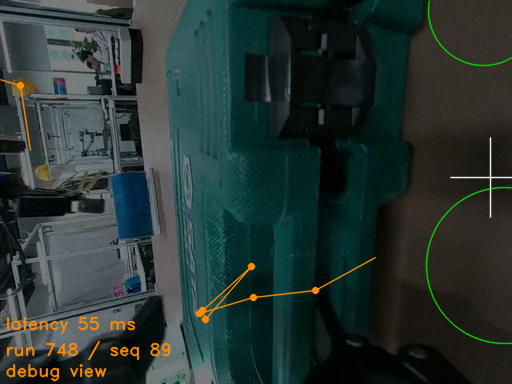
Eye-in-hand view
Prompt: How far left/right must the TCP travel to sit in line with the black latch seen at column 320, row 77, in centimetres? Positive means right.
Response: 3.4

